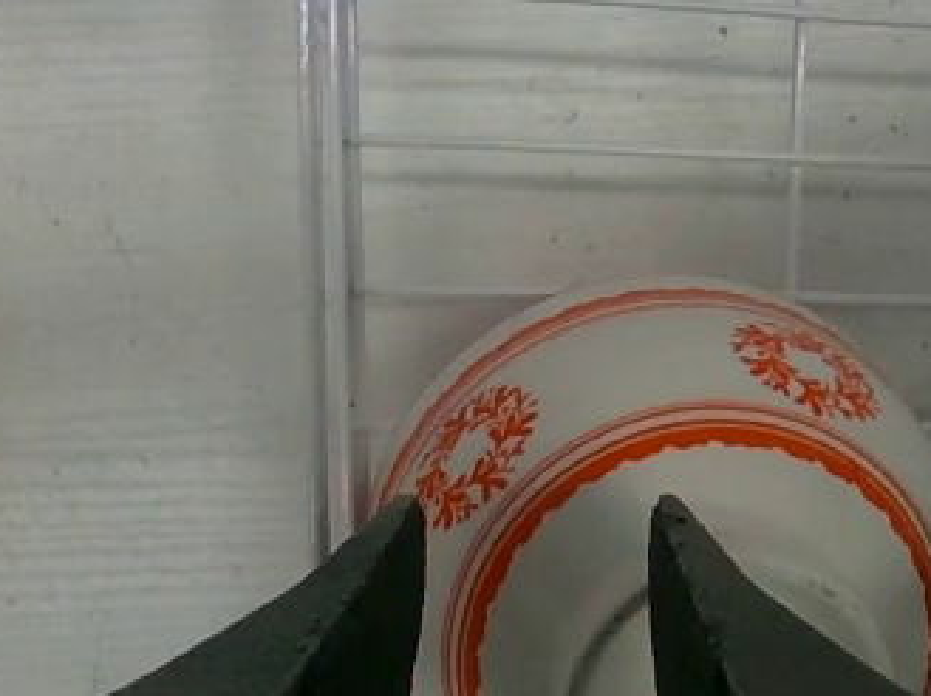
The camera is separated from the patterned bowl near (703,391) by 16.7 cm.
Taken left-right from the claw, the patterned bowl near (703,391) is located 2.6 cm to the right.
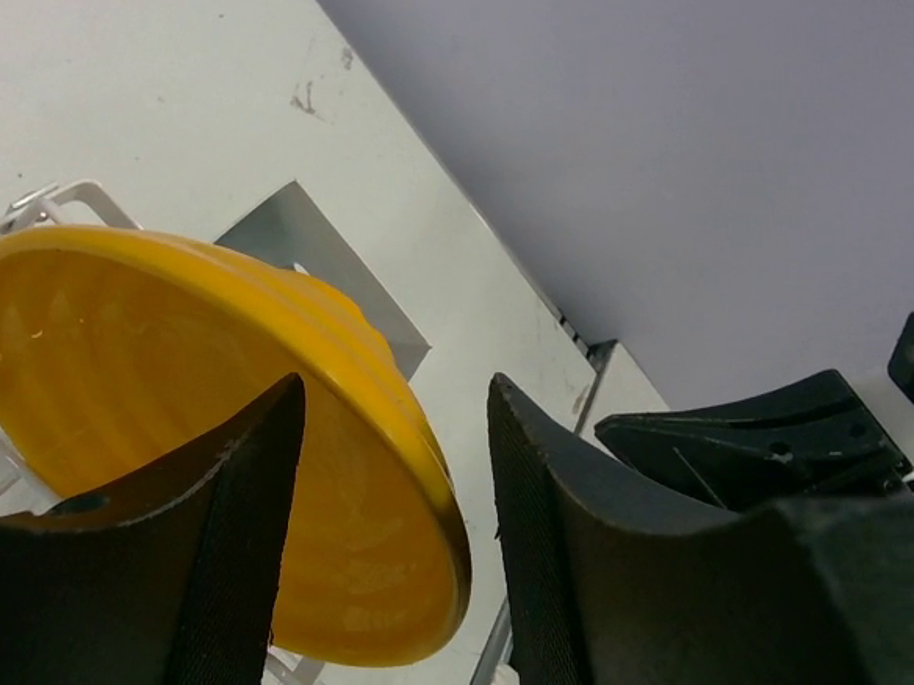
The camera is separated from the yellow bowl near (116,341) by 16.9 cm.
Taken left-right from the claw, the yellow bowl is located 7.7 cm to the left.
